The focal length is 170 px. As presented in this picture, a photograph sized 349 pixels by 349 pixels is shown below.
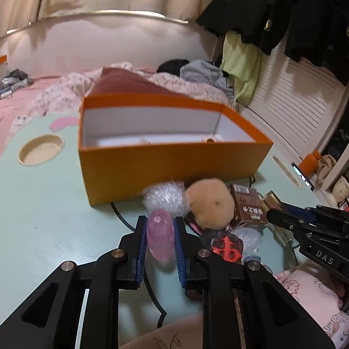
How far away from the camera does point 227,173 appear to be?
8.03 inches

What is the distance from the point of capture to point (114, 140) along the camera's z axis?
0.230 m

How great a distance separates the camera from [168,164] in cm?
14.8

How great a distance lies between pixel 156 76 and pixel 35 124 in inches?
34.49

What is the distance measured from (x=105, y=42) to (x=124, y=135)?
125.5 centimetres

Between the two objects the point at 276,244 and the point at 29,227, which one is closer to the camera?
the point at 29,227

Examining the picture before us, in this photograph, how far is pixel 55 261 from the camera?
96 mm

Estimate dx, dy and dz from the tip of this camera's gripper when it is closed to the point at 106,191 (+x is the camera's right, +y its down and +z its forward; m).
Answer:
(-0.049, -0.024, 0.011)

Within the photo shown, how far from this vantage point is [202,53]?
1.171 meters

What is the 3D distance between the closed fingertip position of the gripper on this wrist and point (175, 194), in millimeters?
30

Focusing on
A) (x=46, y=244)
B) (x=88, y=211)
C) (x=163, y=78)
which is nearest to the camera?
(x=46, y=244)

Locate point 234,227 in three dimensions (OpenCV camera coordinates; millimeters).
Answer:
(61, 53, 152)

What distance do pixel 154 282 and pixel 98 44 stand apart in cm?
146.5

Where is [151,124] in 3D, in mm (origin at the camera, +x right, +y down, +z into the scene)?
(-36, -80, 254)

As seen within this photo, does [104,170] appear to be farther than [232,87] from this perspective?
No

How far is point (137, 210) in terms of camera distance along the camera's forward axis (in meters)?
0.158

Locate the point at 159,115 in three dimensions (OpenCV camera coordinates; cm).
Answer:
(-2.2, -9.4, 24.6)

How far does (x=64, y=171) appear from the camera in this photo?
16.7 cm

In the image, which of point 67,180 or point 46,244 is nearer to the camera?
point 46,244

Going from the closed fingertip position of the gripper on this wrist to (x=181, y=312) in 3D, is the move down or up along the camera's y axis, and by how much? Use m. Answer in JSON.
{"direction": "down", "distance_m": 0.068}

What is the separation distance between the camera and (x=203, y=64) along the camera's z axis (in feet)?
3.392

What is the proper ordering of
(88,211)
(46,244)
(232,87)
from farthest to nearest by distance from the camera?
1. (232,87)
2. (88,211)
3. (46,244)

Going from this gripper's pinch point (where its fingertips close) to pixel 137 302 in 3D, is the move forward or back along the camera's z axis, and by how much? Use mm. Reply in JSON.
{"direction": "back", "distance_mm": 34}

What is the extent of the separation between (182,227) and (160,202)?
1.59 inches

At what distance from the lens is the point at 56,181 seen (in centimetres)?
15.2

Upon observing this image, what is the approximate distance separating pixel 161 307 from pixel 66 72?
1.543m

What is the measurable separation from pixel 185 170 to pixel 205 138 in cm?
15.4
